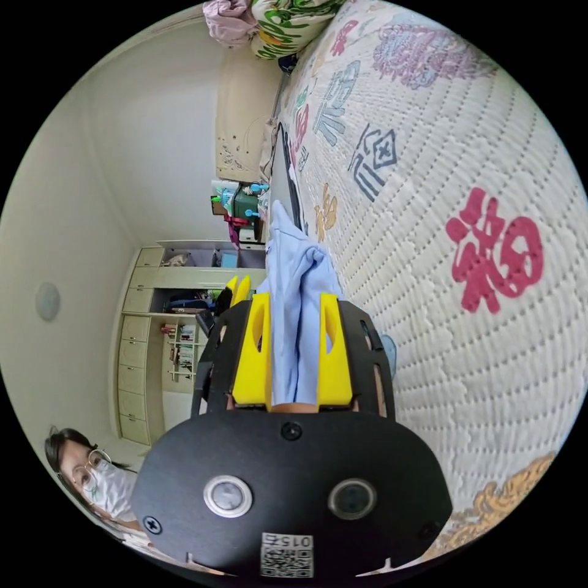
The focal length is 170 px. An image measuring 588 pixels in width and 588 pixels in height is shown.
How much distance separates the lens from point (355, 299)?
0.287 m

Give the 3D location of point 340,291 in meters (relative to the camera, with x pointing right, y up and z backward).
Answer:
(0.096, 0.023, -0.336)

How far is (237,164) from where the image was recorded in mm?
2634

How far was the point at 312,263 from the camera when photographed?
416mm

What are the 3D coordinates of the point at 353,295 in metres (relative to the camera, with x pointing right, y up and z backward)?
(0.109, 0.014, -0.301)

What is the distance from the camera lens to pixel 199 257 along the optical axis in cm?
472.7

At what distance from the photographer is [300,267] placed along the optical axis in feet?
1.400

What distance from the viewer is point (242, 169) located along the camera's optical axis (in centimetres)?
274.9

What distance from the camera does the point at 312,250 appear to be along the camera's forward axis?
39.3 cm

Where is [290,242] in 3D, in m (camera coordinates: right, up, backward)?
(-0.009, 0.182, -0.495)

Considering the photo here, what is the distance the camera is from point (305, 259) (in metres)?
0.410

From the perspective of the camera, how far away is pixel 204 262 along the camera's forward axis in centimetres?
475.0
